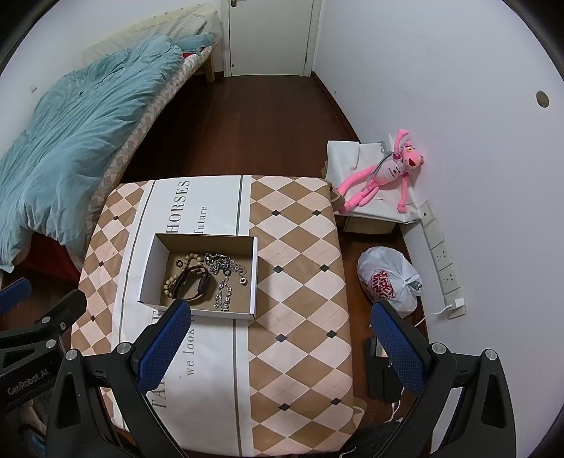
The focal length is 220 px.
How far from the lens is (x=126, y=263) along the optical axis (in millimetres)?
361

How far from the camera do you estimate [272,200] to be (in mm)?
455

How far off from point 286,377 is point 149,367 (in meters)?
0.294

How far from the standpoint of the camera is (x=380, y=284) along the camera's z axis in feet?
2.172

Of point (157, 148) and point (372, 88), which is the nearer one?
point (372, 88)

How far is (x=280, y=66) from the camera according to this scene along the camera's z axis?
1.756 meters

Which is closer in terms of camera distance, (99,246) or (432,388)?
(432,388)

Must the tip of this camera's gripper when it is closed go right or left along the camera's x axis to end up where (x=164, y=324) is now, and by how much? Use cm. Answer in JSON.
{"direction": "left", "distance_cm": 5.2}

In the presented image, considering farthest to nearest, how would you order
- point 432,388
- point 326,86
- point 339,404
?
point 326,86 > point 339,404 > point 432,388

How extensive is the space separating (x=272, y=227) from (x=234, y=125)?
3.922ft

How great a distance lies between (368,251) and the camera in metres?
0.828

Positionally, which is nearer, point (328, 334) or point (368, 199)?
point (328, 334)

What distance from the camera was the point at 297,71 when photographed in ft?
5.996

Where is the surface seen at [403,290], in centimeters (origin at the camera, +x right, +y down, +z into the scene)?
(42.2, 17.3, 64.9)

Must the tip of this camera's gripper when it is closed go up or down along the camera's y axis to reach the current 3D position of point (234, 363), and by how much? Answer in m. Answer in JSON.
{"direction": "down", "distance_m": 0.160}

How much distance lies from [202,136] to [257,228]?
3.766 feet

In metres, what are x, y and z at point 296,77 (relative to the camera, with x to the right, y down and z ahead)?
(0.174, -1.757, 1.869)

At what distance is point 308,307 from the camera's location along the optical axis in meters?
0.352

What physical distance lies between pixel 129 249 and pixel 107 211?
0.154 metres

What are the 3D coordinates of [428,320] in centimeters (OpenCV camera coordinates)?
(58.1, 31.9, 66.7)

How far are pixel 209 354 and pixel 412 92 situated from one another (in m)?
1.069

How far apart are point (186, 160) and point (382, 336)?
4.244 ft

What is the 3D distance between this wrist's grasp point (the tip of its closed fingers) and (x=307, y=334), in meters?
0.237

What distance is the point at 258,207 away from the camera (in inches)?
17.43

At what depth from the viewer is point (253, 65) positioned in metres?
1.725

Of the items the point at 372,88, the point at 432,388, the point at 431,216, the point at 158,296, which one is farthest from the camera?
the point at 372,88

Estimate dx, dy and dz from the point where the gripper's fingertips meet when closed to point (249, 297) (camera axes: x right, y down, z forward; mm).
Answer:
(-54, 61, 224)
